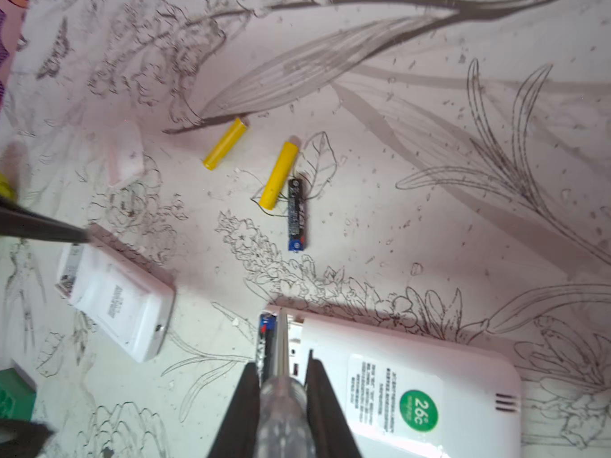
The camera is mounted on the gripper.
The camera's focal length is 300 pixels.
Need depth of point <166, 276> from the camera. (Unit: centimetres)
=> Point <166, 276> sits about 24.0 cm away.
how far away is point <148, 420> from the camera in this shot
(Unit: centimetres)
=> Roughly 23.6 cm from the viewpoint.
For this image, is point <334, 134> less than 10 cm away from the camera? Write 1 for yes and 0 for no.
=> 0
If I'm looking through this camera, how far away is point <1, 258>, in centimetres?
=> That's 37.1 cm.
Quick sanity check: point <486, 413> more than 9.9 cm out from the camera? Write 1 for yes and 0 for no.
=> 1
